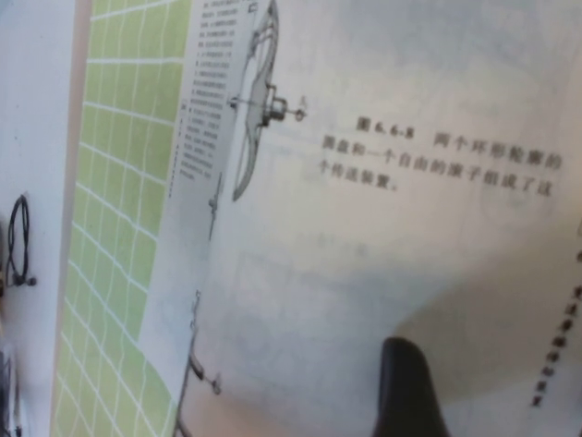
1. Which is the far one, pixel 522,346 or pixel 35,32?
pixel 35,32
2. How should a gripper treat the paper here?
Hold it gently by the edge so that it doesn't crease or tear.
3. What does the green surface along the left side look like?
Green with a pale grid
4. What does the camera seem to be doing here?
It seems to be held close over a printed page, perhaps to handle or look at it.
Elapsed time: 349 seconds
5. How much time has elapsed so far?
349 seconds
